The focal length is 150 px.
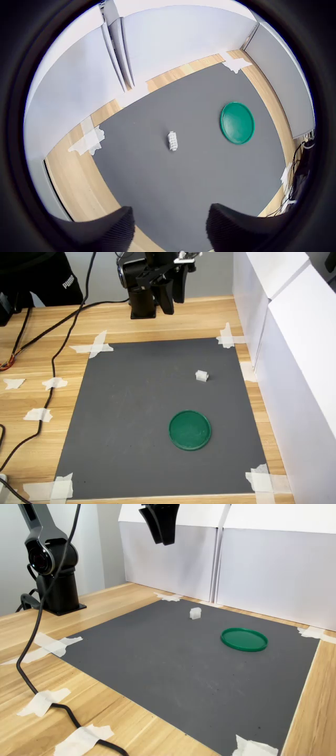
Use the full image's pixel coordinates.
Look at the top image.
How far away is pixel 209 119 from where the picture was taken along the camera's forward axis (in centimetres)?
26.8

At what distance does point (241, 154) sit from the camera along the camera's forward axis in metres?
0.26

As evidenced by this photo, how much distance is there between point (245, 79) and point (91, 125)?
36.3 centimetres

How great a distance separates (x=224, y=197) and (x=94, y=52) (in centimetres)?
31.5

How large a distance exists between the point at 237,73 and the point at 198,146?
21.0 cm

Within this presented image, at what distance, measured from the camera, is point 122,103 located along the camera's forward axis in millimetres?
265

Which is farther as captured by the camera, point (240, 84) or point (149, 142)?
point (240, 84)

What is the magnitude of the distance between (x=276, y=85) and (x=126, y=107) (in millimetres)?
406

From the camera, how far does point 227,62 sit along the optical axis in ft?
1.00

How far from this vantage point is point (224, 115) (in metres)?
0.27

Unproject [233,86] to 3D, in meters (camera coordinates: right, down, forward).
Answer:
(0.143, -0.097, 0.289)

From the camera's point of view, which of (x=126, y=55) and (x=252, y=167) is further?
(x=252, y=167)

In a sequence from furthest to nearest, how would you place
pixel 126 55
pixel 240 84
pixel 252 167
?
pixel 240 84 > pixel 252 167 > pixel 126 55

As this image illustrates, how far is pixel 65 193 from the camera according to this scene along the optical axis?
209 millimetres

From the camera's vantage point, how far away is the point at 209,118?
0.879 ft

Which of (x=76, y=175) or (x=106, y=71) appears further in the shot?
(x=76, y=175)

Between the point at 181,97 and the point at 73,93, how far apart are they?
0.20 meters

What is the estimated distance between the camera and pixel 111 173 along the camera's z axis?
23.5cm

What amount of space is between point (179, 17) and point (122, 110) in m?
0.20

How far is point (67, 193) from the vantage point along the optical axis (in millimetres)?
210

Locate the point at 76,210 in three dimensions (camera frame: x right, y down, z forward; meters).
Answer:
(-0.225, 0.194, 0.201)

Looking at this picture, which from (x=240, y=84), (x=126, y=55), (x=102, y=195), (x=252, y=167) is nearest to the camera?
(x=126, y=55)

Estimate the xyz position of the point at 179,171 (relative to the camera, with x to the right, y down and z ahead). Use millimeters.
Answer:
(17, 70, 244)
